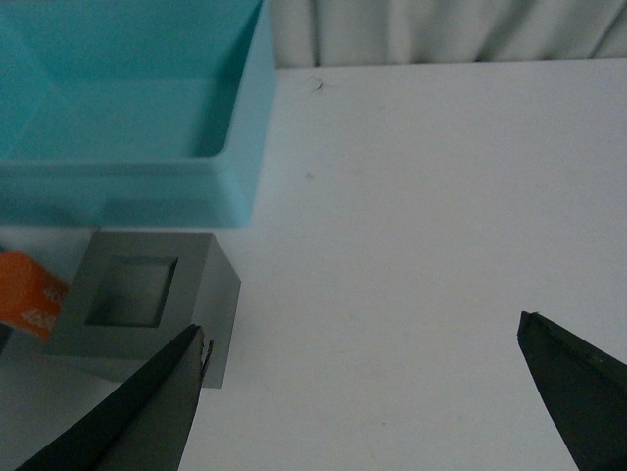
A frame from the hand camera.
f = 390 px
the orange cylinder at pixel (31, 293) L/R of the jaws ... Left
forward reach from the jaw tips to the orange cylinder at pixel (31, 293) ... 138 millimetres
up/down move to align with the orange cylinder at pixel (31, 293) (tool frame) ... Down 97 millimetres
